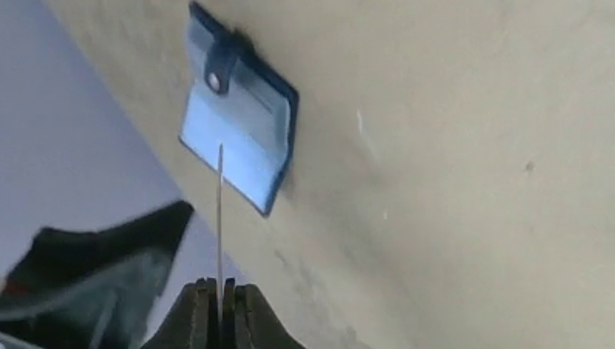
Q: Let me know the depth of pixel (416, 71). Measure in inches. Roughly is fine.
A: about 12 inches
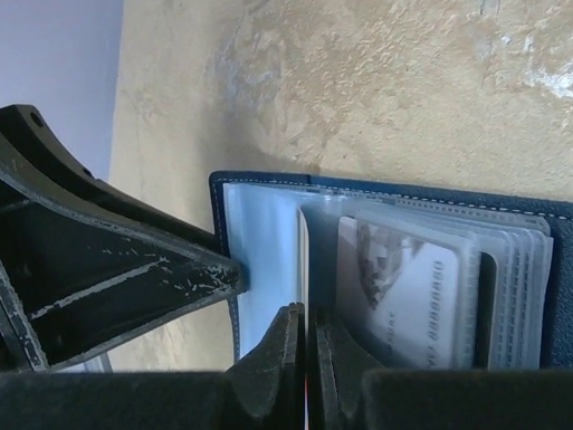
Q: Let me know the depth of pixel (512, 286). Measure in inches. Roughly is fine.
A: about 4 inches
